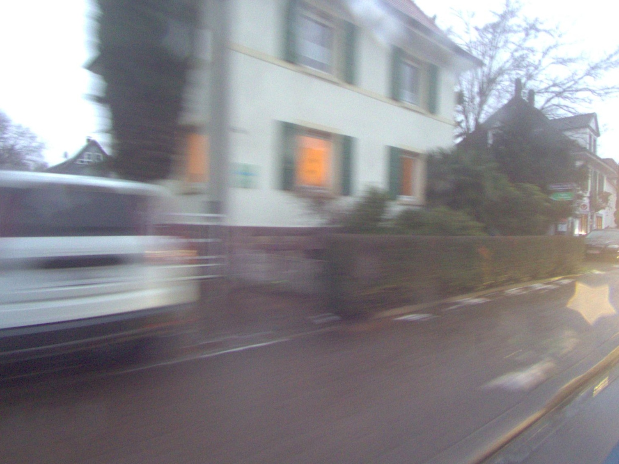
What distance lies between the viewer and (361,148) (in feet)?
37.0

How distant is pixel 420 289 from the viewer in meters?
6.40

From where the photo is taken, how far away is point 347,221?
8027mm

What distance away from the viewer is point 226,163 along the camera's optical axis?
8771mm

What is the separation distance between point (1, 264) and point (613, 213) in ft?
161

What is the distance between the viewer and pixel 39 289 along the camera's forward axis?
2817mm

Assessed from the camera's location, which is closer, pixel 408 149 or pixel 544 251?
pixel 544 251

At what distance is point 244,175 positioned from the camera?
8.84 metres

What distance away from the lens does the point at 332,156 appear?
10.7m

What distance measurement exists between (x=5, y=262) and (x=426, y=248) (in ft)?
17.7

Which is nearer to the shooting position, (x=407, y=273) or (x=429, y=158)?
(x=407, y=273)

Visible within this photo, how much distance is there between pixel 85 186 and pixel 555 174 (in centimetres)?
1915

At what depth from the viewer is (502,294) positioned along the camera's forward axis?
800 cm

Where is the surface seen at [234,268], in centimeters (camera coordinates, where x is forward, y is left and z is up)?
(866, 159, -75)

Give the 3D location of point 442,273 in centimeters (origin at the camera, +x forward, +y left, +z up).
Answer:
(694, -228, -68)

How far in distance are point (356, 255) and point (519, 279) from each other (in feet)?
18.5

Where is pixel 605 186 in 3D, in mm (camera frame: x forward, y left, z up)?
(33268, -24427, 3592)

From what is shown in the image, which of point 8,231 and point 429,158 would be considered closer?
point 8,231

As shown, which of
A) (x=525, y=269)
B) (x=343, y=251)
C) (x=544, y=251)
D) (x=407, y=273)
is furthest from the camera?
(x=544, y=251)

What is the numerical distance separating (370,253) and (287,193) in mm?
3566

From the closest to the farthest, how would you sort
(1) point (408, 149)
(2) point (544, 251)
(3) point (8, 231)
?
(3) point (8, 231)
(2) point (544, 251)
(1) point (408, 149)

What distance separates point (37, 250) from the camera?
2.82 metres

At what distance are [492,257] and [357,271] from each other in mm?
3809
